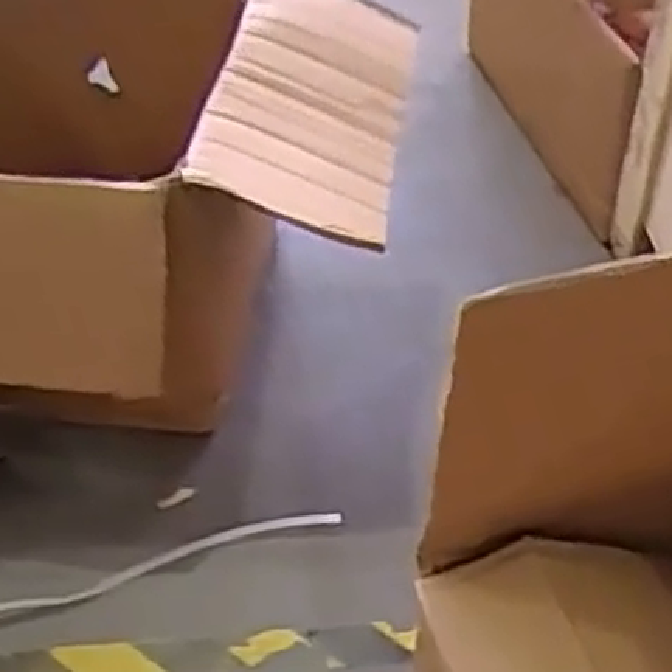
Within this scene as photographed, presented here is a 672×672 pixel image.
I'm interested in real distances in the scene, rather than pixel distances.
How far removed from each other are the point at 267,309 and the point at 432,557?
67.0cm

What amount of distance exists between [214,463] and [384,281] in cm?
32.8

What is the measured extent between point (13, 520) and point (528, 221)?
724 millimetres

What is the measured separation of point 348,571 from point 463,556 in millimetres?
283

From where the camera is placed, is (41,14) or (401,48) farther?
(41,14)

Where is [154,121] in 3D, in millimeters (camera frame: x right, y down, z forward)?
(-236, -276, 1563)

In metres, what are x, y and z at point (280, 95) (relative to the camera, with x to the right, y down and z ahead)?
(-0.057, -0.246, 1.239)

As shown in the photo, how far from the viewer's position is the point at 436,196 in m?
1.50

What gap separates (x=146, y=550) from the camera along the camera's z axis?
3.893ft

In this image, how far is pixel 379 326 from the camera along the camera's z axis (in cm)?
143.1

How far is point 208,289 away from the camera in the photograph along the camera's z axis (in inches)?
44.47

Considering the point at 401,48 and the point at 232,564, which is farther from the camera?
the point at 401,48

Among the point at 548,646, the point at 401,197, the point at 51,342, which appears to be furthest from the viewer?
the point at 401,197

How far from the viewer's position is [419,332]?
1.40 metres

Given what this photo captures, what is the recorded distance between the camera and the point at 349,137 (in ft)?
4.06

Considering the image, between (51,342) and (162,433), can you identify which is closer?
(51,342)

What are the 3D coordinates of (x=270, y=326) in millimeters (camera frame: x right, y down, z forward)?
(-83, -11, 1495)

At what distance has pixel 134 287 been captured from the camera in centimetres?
105.4

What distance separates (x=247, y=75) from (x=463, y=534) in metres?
0.57

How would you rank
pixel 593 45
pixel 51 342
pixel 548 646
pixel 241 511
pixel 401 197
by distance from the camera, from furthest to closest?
1. pixel 593 45
2. pixel 401 197
3. pixel 241 511
4. pixel 51 342
5. pixel 548 646

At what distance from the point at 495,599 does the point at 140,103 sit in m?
0.91

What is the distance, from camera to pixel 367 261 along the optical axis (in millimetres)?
1467

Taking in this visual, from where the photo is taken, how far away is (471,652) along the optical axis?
86.3 centimetres
